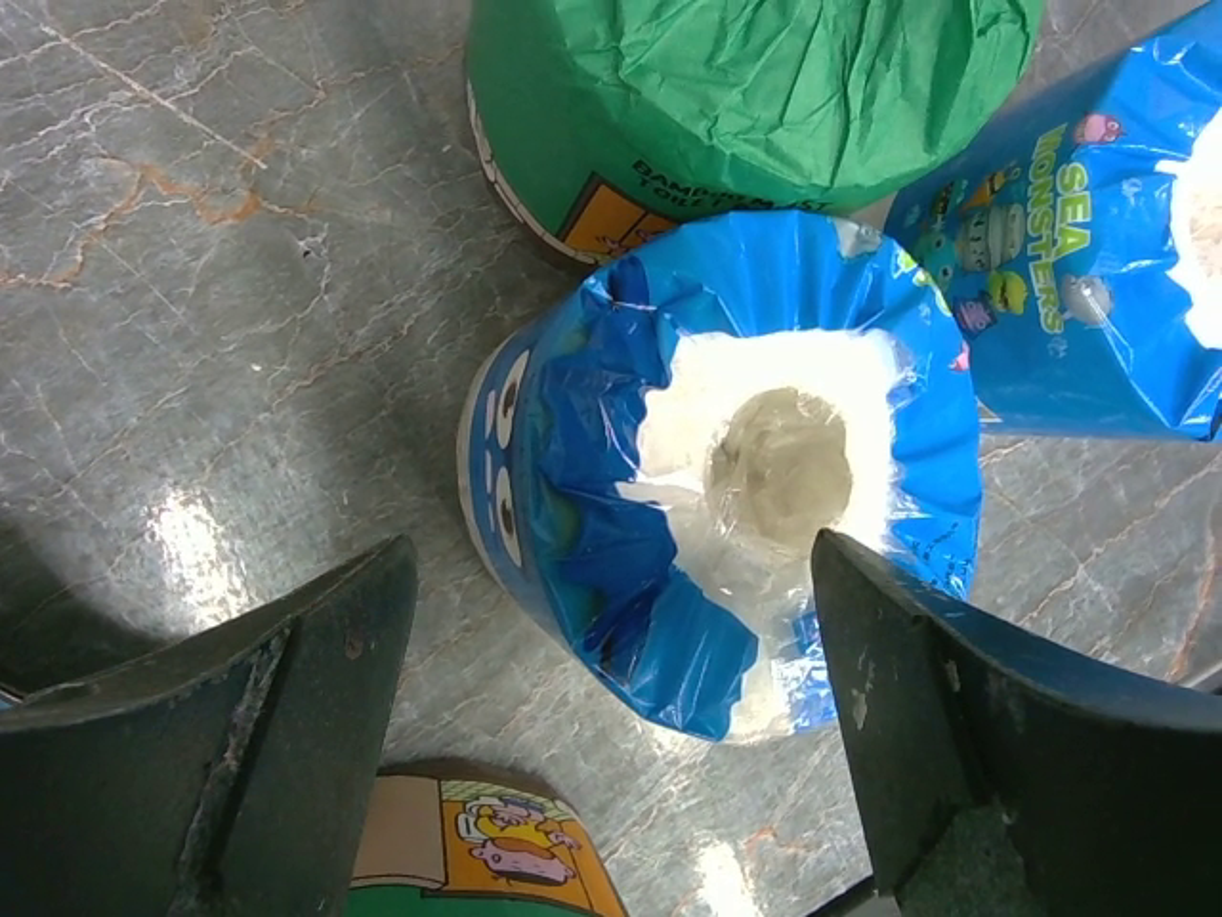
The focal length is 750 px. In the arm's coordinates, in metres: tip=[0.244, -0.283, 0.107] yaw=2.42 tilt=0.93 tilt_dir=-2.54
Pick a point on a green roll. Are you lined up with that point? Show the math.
Green roll: at (631, 119)
Where the gripper would land, going straight down: (613, 554)
Offset right in the picture ≈ -0.003 m
Offset up in the picture ≈ 0.079 m
Picture right, in the arm's axes = (cos(yaw), sin(yaw)) = (cos(2.42), sin(2.42)) = (-0.751, 0.661)
Picture up, in the arm's axes = (-sin(yaw), cos(yaw)) = (-0.661, -0.751)
Move = offset right × picture right + offset up × picture up = -0.003 × (-0.751, 0.661) + 0.079 × (-0.661, -0.751) = (-0.050, -0.061) m
New position = tip + move = (0.244, -0.283) + (-0.050, -0.061) = (0.194, -0.344) m
Length of the move = √((-0.050)² + (-0.061)²) = 0.079 m
Lined up (within 0.02 m)? 0.079 ≥ 0.02, so no
